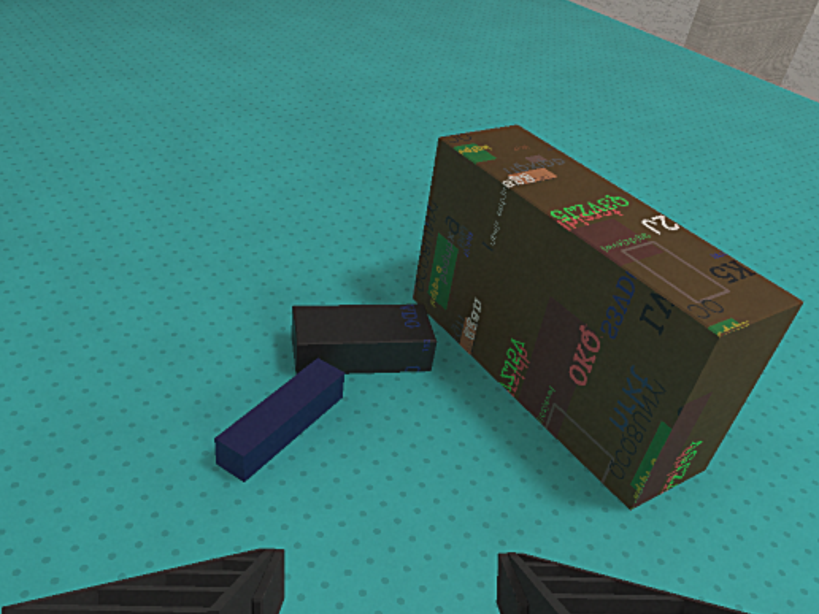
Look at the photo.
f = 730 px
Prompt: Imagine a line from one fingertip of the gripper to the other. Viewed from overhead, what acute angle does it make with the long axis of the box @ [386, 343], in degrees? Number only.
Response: 11

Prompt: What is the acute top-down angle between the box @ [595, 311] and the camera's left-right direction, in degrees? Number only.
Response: 56

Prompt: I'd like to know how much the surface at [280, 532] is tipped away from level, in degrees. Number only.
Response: 0

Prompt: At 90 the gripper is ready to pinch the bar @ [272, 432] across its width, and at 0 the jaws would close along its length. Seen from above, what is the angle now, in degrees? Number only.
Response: 57

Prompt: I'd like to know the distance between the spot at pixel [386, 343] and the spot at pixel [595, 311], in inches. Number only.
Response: 4.5

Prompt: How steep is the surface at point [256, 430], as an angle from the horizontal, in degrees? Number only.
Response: 0

